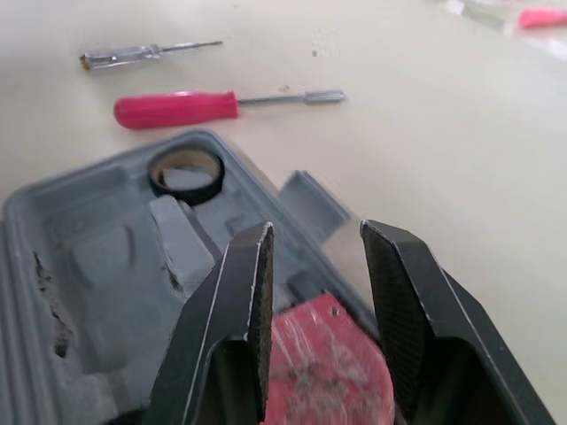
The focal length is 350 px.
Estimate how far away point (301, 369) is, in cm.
12.9
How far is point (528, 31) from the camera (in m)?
0.41
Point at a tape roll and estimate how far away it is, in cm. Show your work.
Location: (180, 157)
Opposite edges: (150, 168), (222, 182)
Apparent size = √((222 - 150)² + (182 - 168)²) = 73 px
Real size ≈ 4.3 cm
Distance from the camera = focal length · real size / apparent size = 350 · 4.3 / 73 = 20.6 cm
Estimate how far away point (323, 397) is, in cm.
12.3
